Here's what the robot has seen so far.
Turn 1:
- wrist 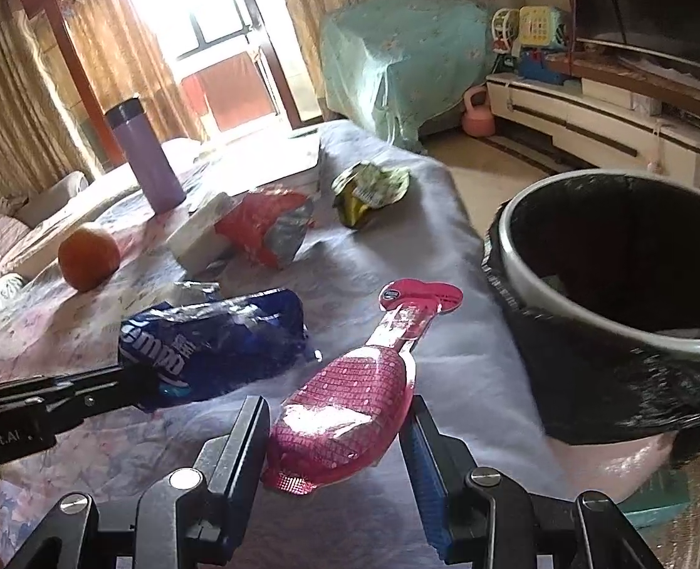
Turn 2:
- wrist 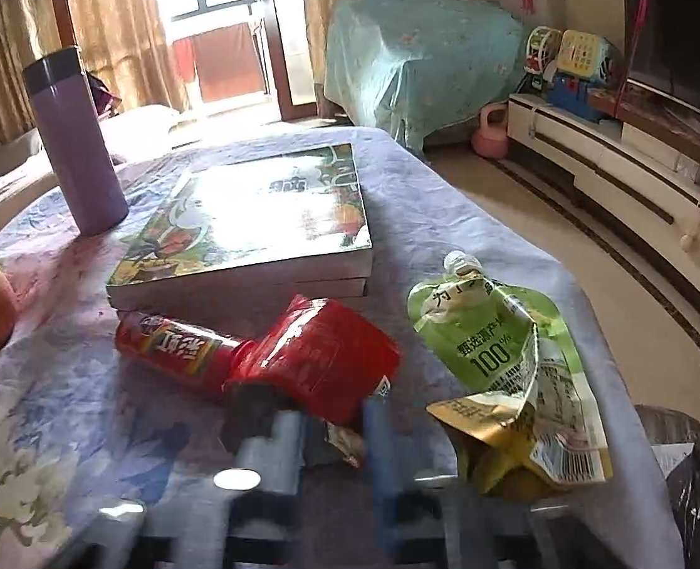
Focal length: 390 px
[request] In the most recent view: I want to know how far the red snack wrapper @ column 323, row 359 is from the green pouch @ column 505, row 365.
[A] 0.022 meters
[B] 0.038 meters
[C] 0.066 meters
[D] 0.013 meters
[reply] [C] 0.066 meters
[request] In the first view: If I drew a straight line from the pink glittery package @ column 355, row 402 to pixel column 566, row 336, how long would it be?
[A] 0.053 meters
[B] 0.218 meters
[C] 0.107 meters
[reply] [C] 0.107 meters
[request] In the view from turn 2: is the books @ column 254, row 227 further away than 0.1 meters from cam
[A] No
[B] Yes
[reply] [B] Yes
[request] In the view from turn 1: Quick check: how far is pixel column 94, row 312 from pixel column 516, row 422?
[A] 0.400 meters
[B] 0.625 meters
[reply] [A] 0.400 meters
